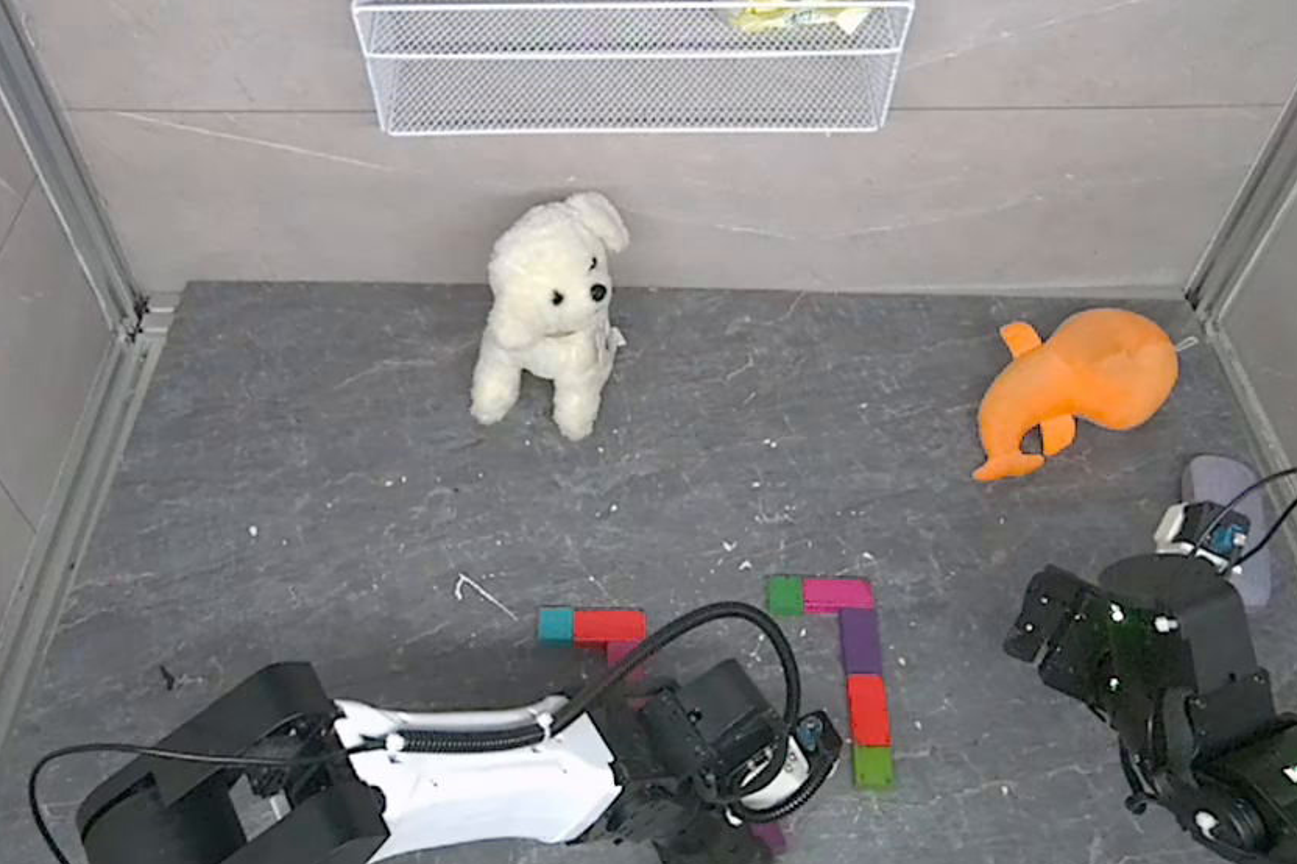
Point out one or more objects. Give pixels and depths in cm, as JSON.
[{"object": "orange toy watering can", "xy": [1113, 368], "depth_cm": 107.4}, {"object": "white plush dog", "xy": [551, 293], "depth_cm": 98.5}]
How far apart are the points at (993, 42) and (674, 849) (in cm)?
74.7
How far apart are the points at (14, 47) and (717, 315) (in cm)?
71.4
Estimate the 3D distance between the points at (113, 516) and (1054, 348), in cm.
91.4
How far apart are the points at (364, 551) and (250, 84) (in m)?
0.450
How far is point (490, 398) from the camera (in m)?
1.114
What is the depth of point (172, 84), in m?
1.067
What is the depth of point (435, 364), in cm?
118.1
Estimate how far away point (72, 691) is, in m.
0.953
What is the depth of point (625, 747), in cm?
63.5
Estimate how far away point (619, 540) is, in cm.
104.8
